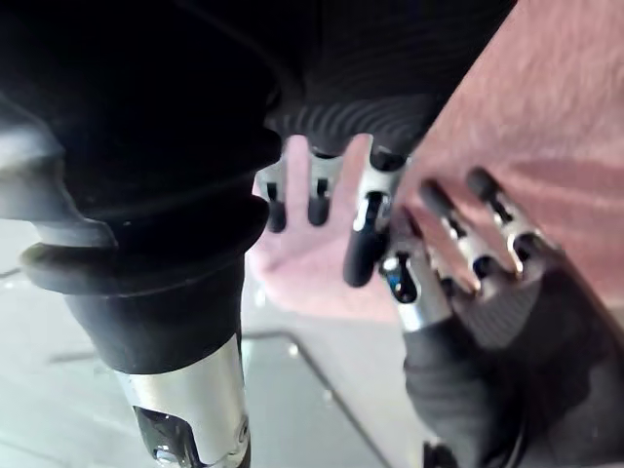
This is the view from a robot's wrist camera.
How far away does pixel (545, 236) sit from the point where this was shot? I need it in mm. It's about 194 mm away.
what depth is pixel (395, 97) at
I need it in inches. Approximately 2.8 in.
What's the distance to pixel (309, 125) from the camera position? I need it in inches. Looks like 3.3 in.
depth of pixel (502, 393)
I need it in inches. I'd estimate 6.0 in.
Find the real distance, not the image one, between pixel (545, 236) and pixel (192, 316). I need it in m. Straight line: 0.225 m.
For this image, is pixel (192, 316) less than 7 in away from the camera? Yes.
